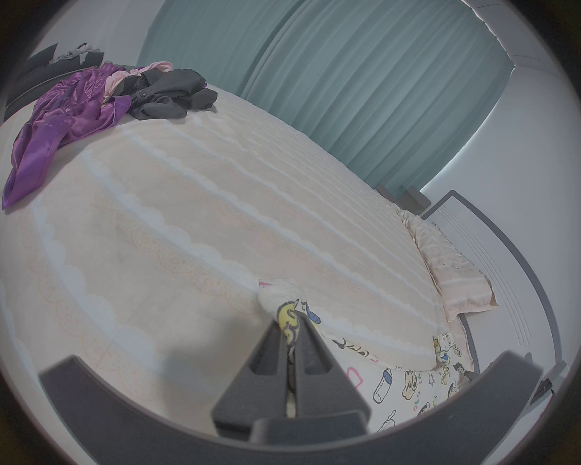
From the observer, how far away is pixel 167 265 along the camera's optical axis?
0.298 ft

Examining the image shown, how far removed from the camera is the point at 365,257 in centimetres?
25.3

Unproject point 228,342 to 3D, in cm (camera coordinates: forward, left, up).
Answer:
(8.2, 3.8, -6.9)

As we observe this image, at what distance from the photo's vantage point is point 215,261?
0.114m

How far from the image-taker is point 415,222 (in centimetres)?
70.6

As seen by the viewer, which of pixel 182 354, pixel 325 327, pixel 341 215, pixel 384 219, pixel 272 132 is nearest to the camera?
pixel 182 354

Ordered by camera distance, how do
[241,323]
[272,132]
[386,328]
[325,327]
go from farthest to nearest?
1. [272,132]
2. [386,328]
3. [325,327]
4. [241,323]

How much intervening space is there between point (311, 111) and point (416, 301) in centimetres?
131.0

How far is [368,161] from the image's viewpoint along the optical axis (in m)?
1.179

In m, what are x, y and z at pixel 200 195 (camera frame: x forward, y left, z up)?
(0.148, 0.092, 0.039)

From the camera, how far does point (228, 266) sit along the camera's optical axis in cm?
11.7

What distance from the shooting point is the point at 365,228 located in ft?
1.153

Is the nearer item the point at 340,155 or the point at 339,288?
the point at 339,288

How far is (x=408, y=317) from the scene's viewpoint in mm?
210

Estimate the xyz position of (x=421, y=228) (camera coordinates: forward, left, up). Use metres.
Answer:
(0.674, -0.696, 0.021)

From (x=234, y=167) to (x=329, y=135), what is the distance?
1.181 metres

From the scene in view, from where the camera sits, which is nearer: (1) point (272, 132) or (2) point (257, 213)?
(2) point (257, 213)

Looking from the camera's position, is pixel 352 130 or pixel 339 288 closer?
pixel 339 288

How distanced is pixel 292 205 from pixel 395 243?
380mm

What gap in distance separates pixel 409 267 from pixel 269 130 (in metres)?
0.625

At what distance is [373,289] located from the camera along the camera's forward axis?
20.5 cm

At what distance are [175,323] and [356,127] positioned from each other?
4.663ft

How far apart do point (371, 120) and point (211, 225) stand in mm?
1391
